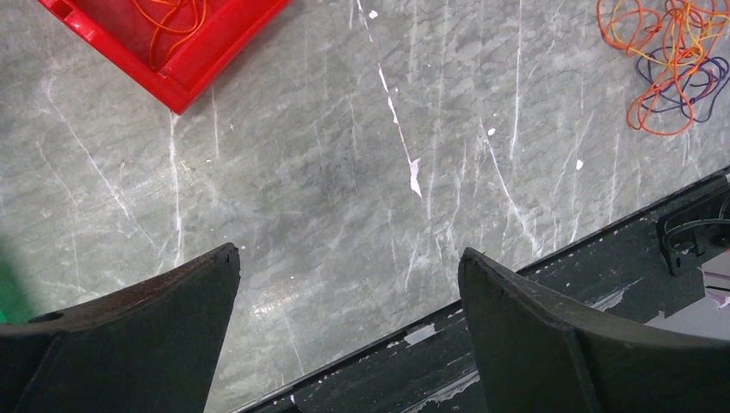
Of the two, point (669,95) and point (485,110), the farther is point (669,95).
